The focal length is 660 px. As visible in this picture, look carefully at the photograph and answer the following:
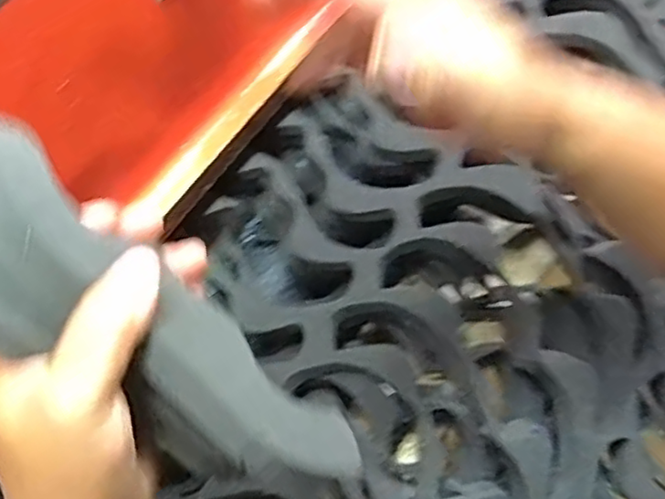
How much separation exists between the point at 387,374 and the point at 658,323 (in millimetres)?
178

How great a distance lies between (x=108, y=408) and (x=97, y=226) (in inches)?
2.76

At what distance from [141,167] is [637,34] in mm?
376

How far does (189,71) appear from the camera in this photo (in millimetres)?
417

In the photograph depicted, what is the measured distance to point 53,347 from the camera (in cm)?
23.0

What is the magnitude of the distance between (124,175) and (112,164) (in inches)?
0.51

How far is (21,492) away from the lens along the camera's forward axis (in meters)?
0.237

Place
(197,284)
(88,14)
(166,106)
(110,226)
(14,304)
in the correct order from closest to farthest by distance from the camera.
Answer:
(14,304)
(110,226)
(197,284)
(88,14)
(166,106)

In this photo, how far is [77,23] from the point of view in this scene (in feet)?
1.097

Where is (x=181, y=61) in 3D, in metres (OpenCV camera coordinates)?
(-0.098, -0.121, 0.409)

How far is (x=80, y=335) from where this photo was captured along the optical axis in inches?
8.97

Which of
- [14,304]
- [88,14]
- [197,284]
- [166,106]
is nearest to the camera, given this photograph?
[14,304]

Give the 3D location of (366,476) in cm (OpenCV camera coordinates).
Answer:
(1.7, 13.0, 40.3)

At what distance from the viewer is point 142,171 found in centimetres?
43.8

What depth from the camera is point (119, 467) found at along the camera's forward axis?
0.771ft

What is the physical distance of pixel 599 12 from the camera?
519 mm

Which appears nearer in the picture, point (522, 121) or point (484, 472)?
point (522, 121)

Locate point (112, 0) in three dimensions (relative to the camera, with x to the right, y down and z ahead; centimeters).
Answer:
(-12.2, -13.8, 34.5)

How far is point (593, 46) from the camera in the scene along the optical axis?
0.514 meters

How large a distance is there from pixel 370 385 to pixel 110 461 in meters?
0.231

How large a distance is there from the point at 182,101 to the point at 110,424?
0.840 ft

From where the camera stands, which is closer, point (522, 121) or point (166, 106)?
point (522, 121)

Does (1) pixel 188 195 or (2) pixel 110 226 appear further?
(1) pixel 188 195
